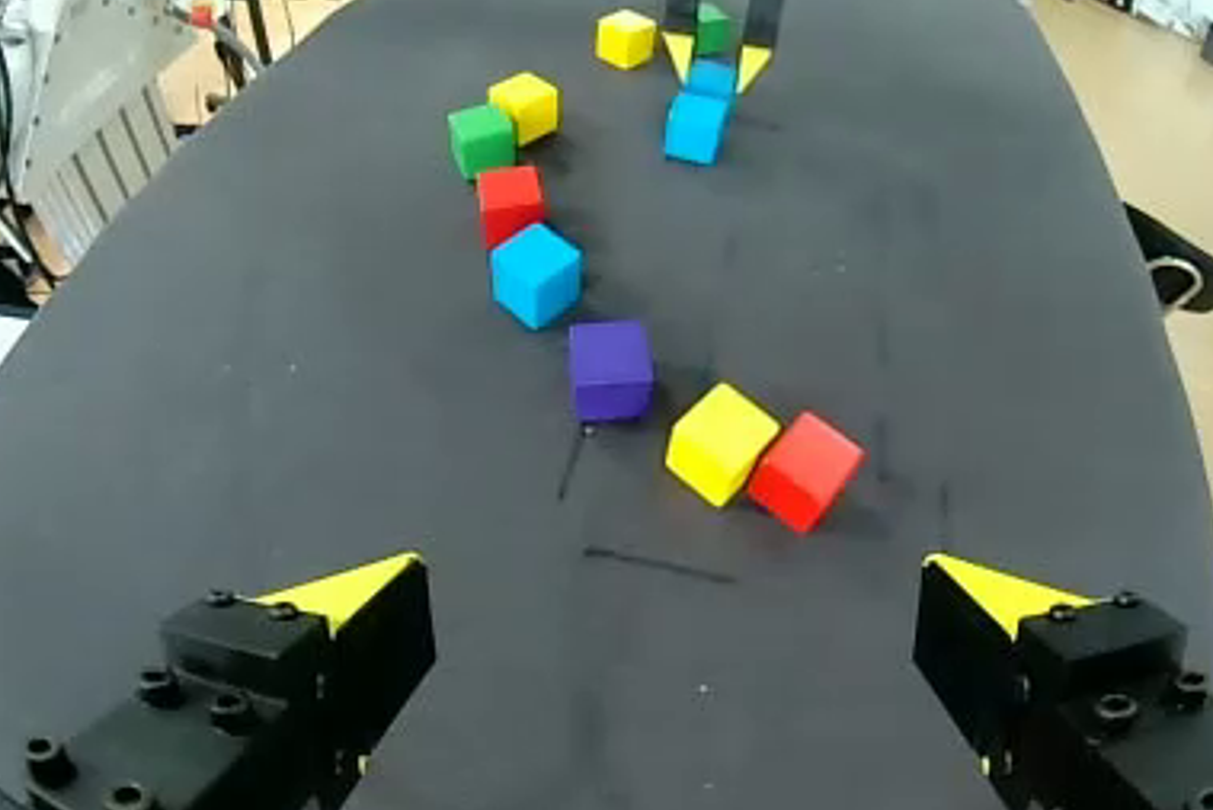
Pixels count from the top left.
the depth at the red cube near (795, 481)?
approx. 0.242 metres

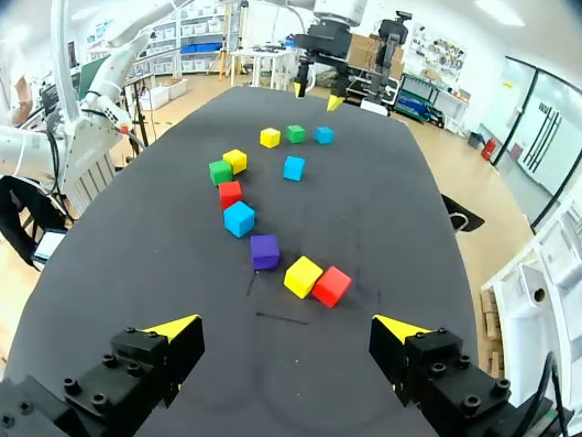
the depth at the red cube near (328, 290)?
approx. 0.243 metres

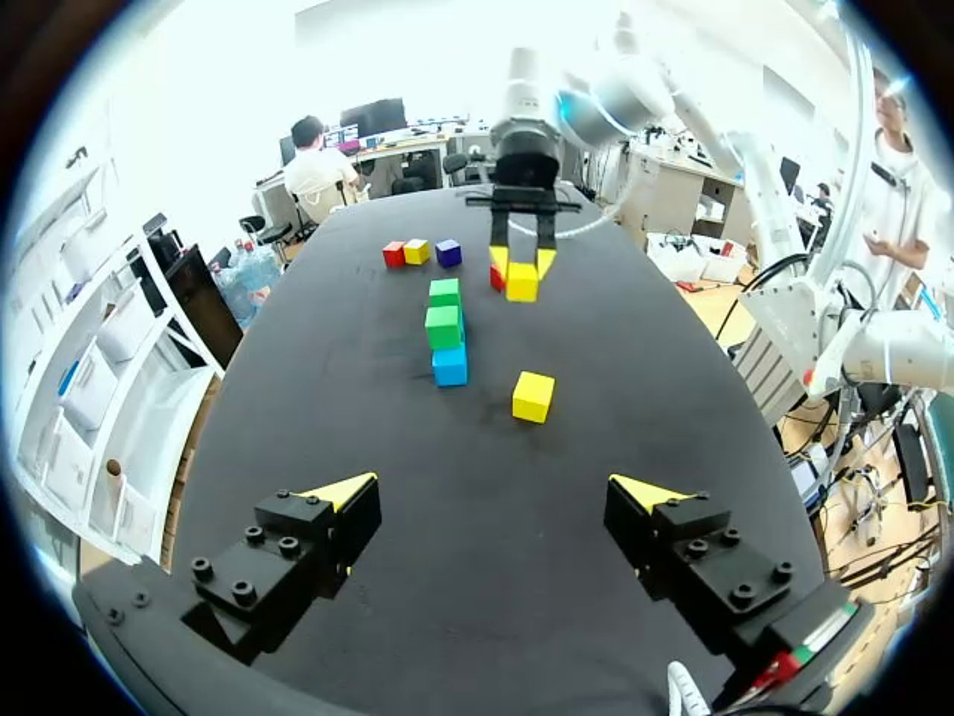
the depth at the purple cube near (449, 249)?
approx. 0.448 metres

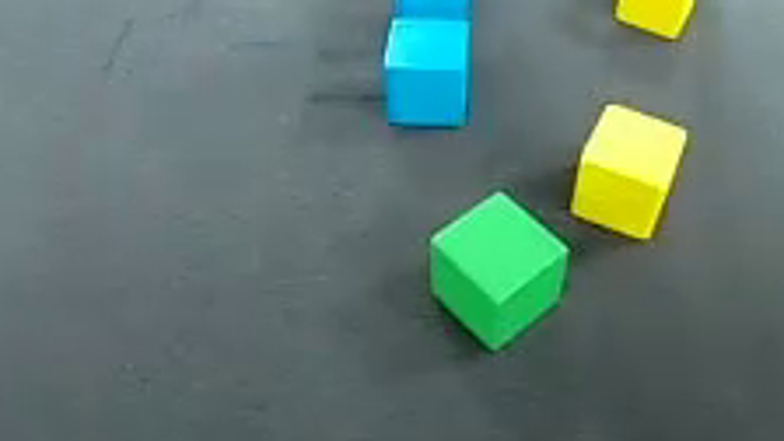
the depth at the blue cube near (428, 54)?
approx. 0.272 metres

